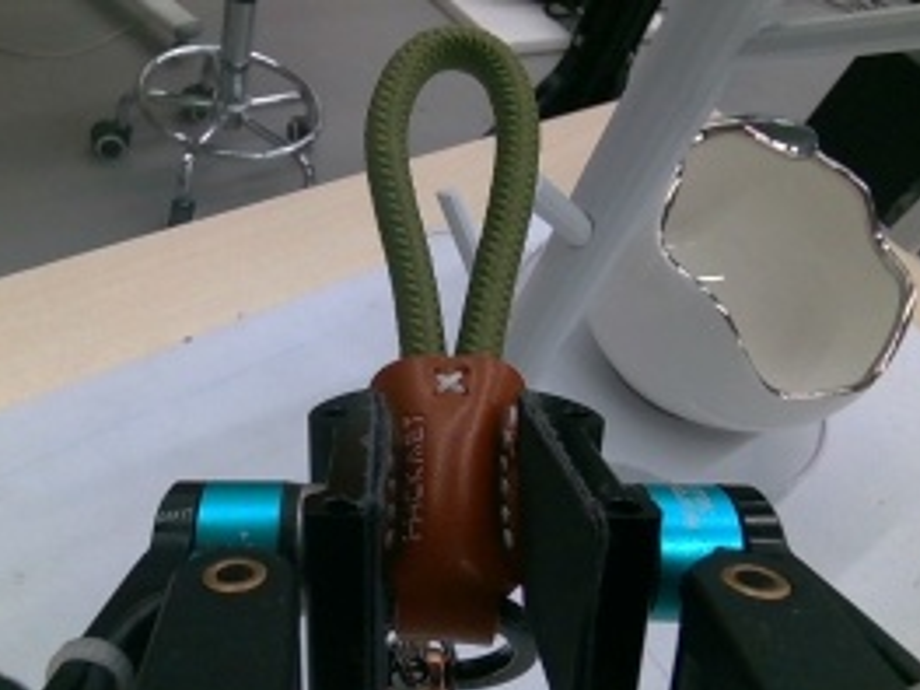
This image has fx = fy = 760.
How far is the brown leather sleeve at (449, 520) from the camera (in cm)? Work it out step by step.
Physical size ≈ 3.8 cm
Edges: (449, 359), (449, 639)
Apparent size = 639 - 359 = 280 px
Distance from the camera = focal length × physical size / apparent size = 760 × 3.8 / 280 = 10.3 cm
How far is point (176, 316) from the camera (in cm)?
34.7
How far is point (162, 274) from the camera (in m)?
0.36
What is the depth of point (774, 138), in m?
0.30
